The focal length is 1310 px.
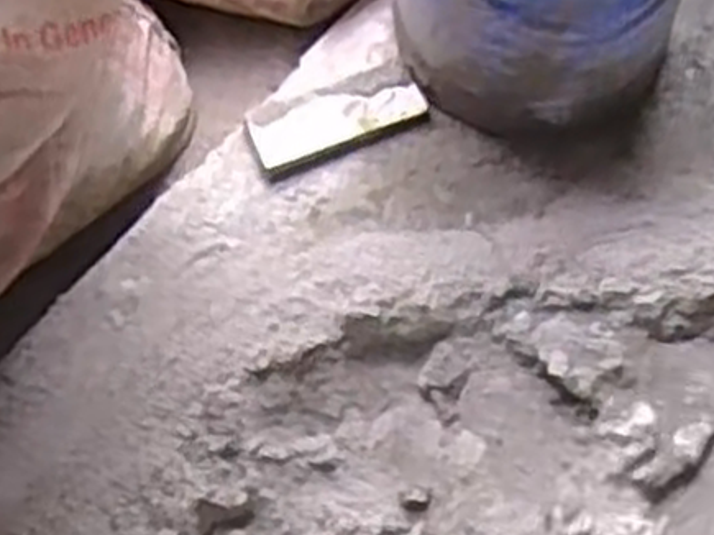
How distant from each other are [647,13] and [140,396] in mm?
331

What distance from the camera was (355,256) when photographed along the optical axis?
72.0 cm

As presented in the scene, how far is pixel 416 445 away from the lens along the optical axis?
690 mm

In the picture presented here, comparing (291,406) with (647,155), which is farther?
(647,155)

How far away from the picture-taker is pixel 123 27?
74.5 cm

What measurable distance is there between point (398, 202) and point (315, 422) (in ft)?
0.459

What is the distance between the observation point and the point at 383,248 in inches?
28.38

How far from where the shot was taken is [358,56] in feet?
2.593

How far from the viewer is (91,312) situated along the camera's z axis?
2.393 ft

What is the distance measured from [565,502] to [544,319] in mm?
102

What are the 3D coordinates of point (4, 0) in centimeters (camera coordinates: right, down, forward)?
(-14.1, -10.7, 52.0)

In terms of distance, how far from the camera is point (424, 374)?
2.285 ft

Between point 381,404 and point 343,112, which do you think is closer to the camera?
point 381,404

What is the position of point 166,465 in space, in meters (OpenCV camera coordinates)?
(-0.095, 0.098, 0.650)

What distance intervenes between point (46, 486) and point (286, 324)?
151 millimetres

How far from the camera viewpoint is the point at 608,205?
0.734 meters

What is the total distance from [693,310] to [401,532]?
0.191m

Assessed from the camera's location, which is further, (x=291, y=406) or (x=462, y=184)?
(x=462, y=184)

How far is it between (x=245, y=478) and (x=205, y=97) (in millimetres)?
275

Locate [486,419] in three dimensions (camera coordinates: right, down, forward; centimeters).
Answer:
(6.9, 8.1, 69.5)

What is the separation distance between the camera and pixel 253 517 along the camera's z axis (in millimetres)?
670
